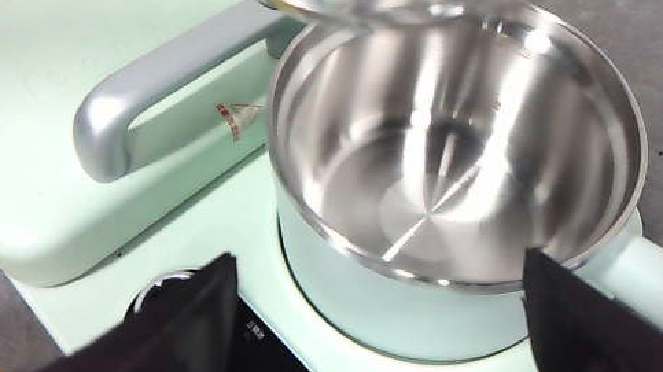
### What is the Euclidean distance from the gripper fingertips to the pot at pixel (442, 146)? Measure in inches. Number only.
8.2

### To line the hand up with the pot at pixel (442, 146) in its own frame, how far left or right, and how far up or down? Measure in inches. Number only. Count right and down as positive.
1.3, 2.3

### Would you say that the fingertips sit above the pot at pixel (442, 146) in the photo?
no

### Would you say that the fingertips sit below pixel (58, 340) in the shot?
no

